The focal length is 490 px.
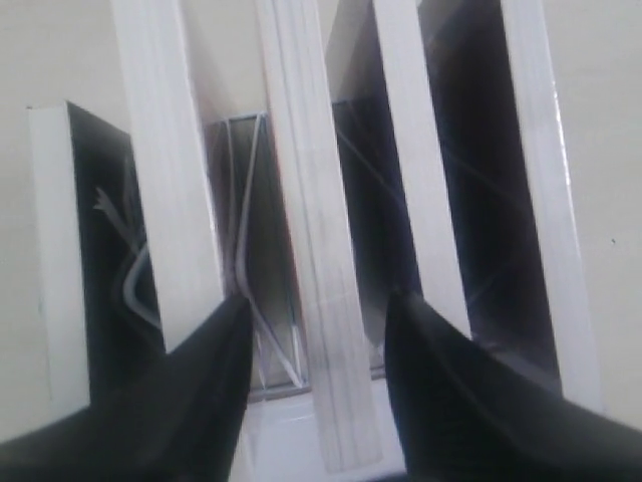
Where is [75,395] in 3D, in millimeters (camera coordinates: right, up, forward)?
(-65, -47, 134)

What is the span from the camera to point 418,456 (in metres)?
0.095

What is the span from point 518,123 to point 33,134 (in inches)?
5.23

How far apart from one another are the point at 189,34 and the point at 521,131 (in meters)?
0.097

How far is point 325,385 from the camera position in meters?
0.132

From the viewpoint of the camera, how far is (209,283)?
0.133 metres

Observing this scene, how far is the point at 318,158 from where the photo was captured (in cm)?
13.4

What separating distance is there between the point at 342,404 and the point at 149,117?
0.304 ft

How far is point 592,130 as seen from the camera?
343 mm

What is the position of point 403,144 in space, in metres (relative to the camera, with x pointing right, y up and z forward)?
(0.023, 0.020, 0.136)

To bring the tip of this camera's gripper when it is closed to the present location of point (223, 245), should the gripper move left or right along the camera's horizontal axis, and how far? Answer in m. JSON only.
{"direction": "left", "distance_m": 0.030}

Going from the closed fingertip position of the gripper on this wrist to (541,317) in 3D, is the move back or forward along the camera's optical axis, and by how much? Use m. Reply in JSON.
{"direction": "forward", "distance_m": 0.021}

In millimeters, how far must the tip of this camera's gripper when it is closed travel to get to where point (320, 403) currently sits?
22

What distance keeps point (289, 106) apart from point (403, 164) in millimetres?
35

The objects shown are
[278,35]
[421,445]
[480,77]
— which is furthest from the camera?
[480,77]

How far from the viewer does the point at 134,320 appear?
16.7 cm

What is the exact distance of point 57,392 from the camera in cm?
13.4

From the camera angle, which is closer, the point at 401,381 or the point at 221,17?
the point at 401,381

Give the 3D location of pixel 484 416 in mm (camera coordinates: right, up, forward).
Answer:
(22, -26, 65)

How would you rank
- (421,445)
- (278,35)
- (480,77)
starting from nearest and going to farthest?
1. (421,445)
2. (278,35)
3. (480,77)

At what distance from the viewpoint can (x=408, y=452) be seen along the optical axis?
0.333 feet

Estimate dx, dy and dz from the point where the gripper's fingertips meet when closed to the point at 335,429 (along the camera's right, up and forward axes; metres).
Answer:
(0.003, -0.024, 0.013)

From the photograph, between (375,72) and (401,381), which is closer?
(401,381)

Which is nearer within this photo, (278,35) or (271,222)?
(278,35)

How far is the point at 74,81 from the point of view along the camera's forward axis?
1.148 ft

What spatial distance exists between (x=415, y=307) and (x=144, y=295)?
3.91 inches

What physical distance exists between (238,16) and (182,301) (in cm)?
27.3
